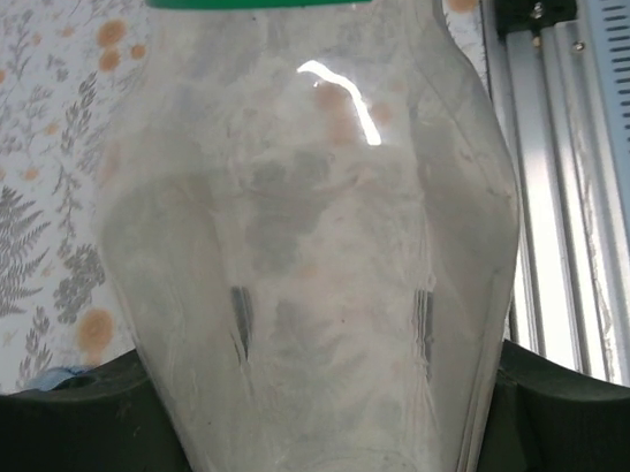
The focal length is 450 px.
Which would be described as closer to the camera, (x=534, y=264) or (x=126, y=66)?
(x=534, y=264)

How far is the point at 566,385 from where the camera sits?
70mm

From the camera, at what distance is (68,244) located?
479 mm

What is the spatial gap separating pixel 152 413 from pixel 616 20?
489 millimetres

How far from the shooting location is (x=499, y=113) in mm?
398

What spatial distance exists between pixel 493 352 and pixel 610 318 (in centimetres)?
30.4

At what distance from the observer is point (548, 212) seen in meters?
0.36

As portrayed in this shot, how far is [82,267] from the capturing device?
466mm

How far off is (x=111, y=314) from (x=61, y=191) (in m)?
0.16

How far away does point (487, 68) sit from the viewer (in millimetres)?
414

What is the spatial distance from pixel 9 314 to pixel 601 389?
0.54 metres

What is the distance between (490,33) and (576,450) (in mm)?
453

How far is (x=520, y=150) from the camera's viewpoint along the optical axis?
0.38 m

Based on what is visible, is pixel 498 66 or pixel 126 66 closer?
pixel 498 66

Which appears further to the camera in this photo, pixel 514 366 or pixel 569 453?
pixel 514 366

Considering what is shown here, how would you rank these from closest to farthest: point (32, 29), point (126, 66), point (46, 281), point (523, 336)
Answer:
1. point (523, 336)
2. point (46, 281)
3. point (126, 66)
4. point (32, 29)

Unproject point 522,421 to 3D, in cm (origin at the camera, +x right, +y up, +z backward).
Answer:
(2.9, -2.6, -6.1)

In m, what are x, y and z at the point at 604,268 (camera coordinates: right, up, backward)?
(0.224, -0.025, -0.339)

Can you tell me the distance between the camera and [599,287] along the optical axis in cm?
33.6

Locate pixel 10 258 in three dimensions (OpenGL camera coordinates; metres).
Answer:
(-0.328, -0.024, -0.495)

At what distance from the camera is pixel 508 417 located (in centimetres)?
6.6

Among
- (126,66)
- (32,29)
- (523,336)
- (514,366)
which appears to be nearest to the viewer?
(514,366)

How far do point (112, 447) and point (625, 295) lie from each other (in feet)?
1.23
